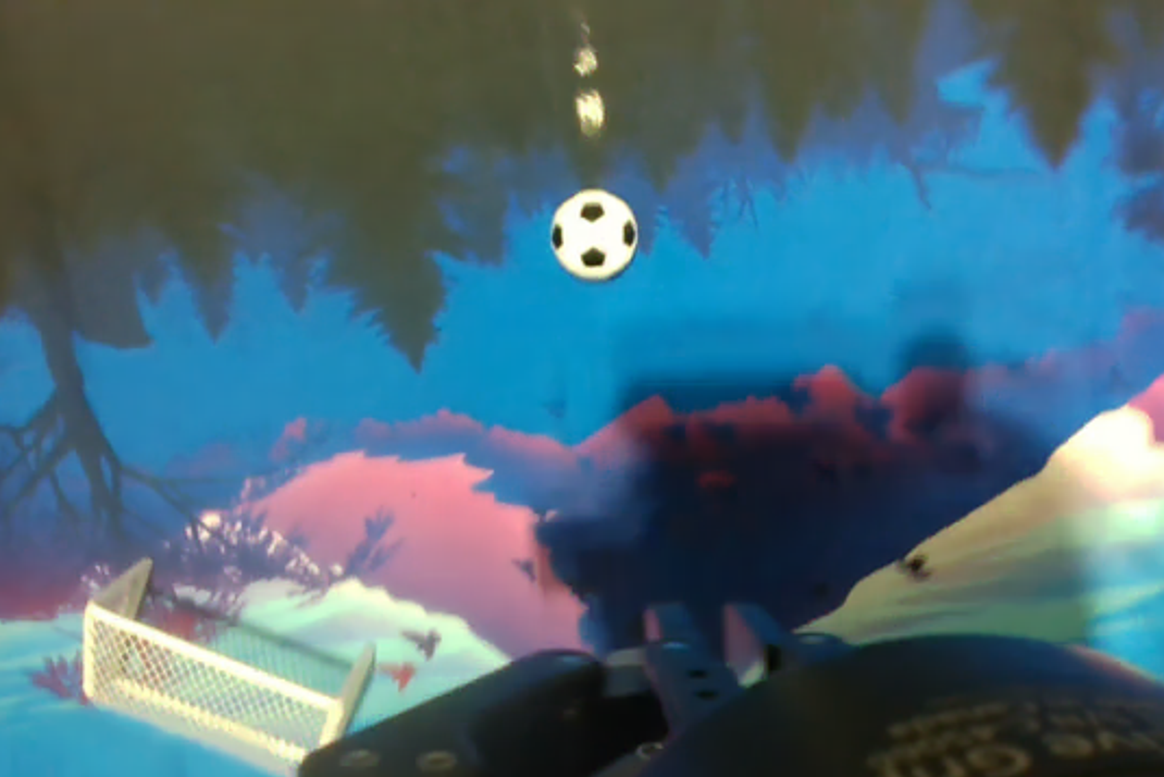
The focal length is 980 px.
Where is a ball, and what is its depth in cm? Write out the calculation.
Location: (595, 218)
Edge pixels: (593, 190), (593, 279)
Apparent size = 279 - 190 = 89 px
Actual size: about 3.5 cm
Distance from the camera = focal length * actual size / apparent size = 980 * 3.5 / 89 = 38.5 cm
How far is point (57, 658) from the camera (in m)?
0.473
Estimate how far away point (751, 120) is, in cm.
40.8
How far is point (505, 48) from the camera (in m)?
0.407
